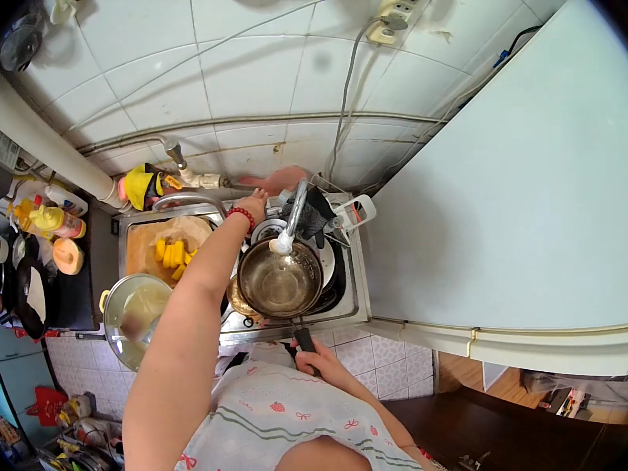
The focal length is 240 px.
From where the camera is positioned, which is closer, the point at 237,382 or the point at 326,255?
the point at 237,382

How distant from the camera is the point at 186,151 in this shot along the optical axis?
2.043ft

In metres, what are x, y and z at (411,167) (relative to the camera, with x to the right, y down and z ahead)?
(0.310, -0.218, 0.709)

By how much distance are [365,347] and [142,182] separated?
4.922 feet

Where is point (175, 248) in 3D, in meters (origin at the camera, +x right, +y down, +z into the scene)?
(-0.378, 0.033, 0.581)

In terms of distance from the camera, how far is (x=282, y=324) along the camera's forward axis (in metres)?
0.637

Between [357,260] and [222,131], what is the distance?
54.4cm

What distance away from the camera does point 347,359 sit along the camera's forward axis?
140.7cm

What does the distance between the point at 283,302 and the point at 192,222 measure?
333mm

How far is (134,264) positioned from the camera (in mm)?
574

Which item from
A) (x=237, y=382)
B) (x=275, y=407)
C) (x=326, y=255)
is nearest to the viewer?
(x=275, y=407)

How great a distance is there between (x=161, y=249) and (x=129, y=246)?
137 millimetres

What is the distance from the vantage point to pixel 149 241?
0.594 meters

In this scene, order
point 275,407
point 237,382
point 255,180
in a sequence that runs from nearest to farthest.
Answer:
point 275,407 → point 237,382 → point 255,180

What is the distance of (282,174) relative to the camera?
0.854 m

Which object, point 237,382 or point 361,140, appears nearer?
point 237,382

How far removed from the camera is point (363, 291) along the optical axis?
2.316 feet

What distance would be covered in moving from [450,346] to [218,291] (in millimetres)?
553

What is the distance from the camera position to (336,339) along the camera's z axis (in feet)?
4.606

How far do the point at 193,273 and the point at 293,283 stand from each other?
10.92 inches

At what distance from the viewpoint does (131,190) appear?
550mm

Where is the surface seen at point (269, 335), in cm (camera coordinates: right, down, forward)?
(-12.5, 28.0, 62.9)

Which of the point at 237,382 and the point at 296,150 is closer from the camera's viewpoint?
the point at 237,382
